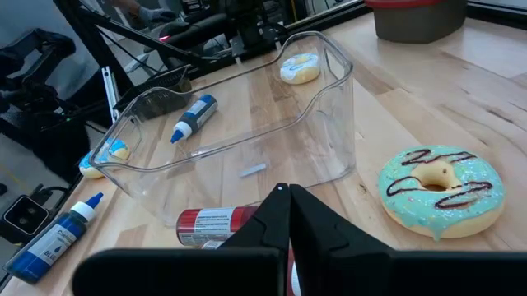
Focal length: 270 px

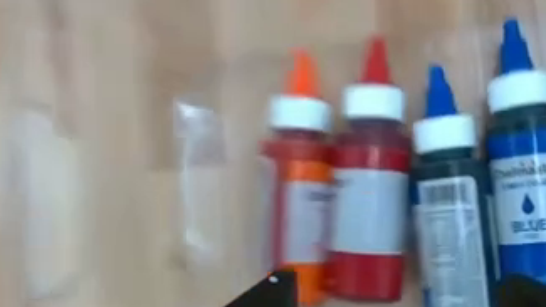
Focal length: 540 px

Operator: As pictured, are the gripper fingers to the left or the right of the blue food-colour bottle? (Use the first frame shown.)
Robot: Right
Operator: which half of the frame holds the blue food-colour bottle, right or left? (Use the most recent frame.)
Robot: Right
